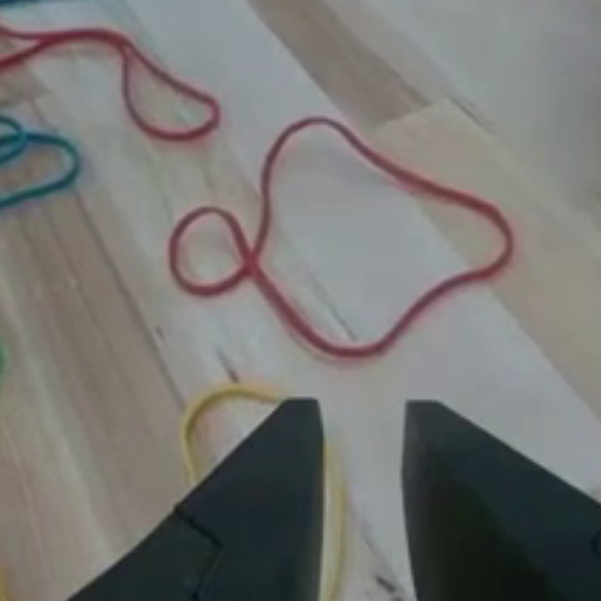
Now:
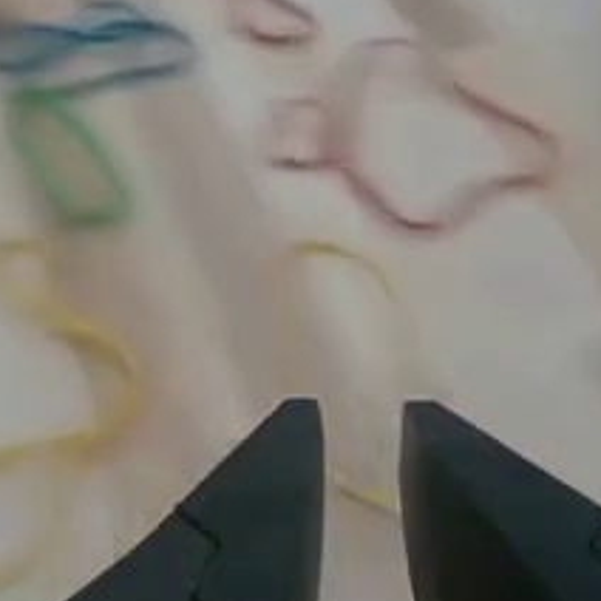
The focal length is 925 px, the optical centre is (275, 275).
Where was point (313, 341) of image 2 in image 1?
hidden
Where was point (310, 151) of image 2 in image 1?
[220, 270]
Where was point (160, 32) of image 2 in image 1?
[45, 145]
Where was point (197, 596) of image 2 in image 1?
on the gripper
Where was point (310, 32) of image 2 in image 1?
[217, 122]
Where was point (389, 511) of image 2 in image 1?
out of view
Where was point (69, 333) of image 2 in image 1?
out of view
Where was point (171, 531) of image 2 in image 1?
on the gripper
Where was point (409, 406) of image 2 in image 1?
on the gripper
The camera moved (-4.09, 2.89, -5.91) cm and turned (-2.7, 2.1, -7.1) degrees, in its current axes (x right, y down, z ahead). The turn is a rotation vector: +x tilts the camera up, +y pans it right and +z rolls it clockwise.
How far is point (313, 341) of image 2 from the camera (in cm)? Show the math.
Same point in image 1: hidden, so can't triangulate
Depth by eye ≈ 29.8 cm
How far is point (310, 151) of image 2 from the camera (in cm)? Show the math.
Same point in image 1: (220, 270)
Lens distortion: small
With the camera's turn undone = (220, 270) rotated by (2.7, -2.1, 7.1) degrees = (190, 217)
Parallax in x = 190 − 310 = -120 px
Pixels from centre = 190 − 275 = -85 px
Depth = (focal length × move right − pixels from centre × move ahead) / parallax = (925 × (-4.09) − (-85) × (-5.91)) / (-120) = (-3783.25 − 502.35) / (-120) = -4285.6 / (-120) = 35.7 cm
